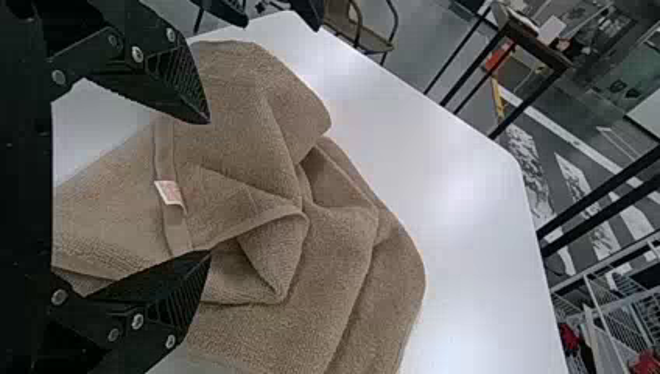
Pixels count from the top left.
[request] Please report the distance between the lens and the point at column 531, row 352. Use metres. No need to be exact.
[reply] about 0.36 m
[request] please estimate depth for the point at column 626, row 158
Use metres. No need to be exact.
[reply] about 5.89 m
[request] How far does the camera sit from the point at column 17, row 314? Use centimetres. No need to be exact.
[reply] about 8 cm
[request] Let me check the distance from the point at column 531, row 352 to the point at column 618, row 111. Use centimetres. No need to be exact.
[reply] about 1060 cm
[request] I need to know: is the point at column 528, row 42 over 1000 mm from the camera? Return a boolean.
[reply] true
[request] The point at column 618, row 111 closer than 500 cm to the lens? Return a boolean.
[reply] false
